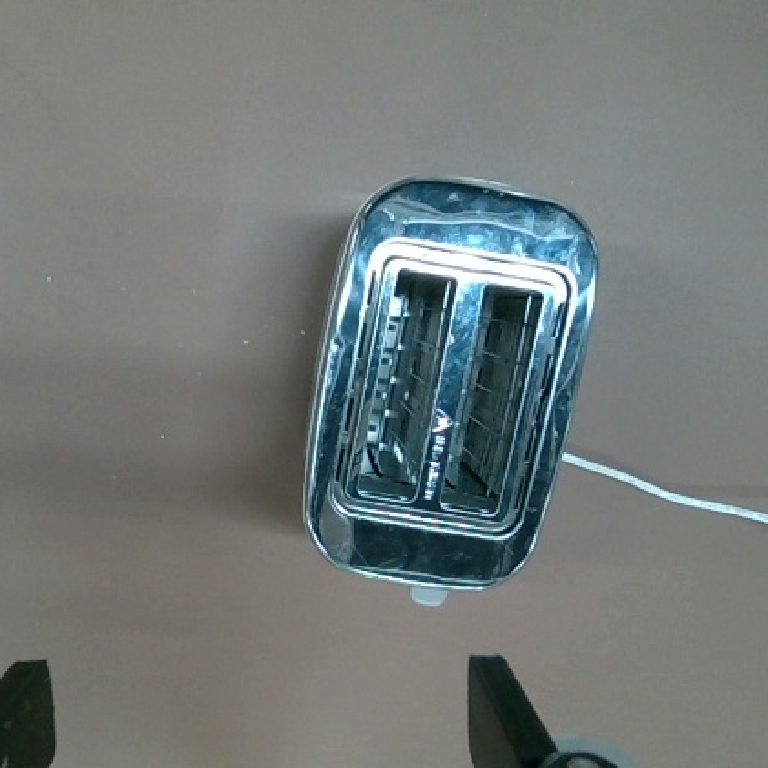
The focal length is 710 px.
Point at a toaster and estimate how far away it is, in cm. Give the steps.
Position in the image: (451, 400)
Endpoints: (401, 580), (488, 181)
Apparent size = √((488 - 401)² + (580 - 181)²) = 408 px
Actual size ≈ 24.7 cm
Depth = focal length · actual size / apparent size = 710 · 24.7 / 408 = 43.0 cm
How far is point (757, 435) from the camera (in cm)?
61.0
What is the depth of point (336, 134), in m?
0.574
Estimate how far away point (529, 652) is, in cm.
64.5
